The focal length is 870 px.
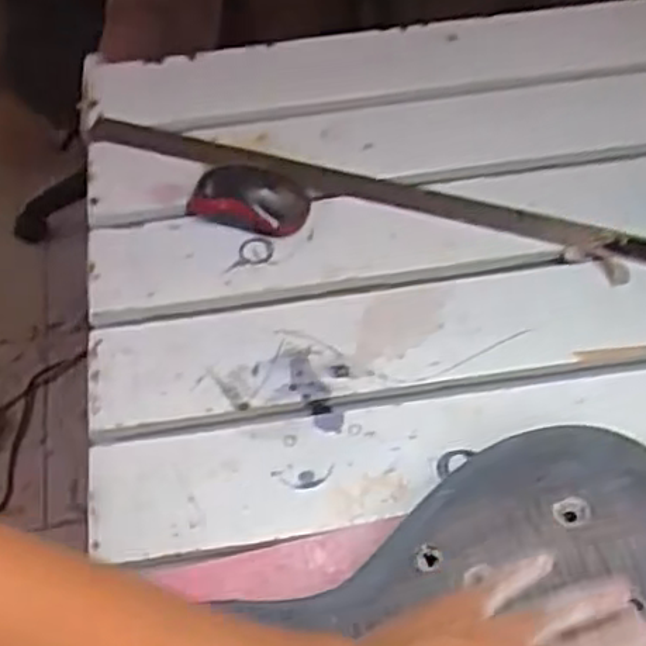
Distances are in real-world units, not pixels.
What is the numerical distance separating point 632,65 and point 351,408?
1.448ft

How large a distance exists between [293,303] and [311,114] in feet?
0.67

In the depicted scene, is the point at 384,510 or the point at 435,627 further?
the point at 384,510

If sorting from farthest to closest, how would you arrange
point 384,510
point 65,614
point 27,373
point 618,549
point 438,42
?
point 27,373 > point 438,42 > point 384,510 > point 618,549 > point 65,614

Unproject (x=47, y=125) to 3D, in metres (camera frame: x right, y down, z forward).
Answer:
(-0.527, -0.373, 1.700)

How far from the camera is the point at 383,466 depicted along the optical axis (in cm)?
59.6

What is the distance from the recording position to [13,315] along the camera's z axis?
170.0cm

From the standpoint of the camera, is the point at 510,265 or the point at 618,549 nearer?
the point at 618,549

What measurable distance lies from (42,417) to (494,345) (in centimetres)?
113.1

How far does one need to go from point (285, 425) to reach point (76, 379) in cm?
106.2

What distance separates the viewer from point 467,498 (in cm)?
53.1

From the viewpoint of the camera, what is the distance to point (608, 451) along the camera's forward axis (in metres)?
0.54

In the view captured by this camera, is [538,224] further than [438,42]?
No

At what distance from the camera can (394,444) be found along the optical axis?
1.988 feet

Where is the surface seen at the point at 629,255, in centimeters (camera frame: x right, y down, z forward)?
(24.0, -5.2, 68.5)

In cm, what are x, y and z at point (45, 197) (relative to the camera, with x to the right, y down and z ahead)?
(-54.6, -24.3, 174.4)

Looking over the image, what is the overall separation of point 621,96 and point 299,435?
43.6 cm

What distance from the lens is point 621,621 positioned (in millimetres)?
470

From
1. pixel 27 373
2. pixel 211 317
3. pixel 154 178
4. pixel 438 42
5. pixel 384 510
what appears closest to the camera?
pixel 384 510

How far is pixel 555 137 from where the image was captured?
76.2 cm

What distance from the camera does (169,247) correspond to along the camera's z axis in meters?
0.72

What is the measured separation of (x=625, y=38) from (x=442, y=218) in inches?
11.01

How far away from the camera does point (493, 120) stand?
2.570 feet
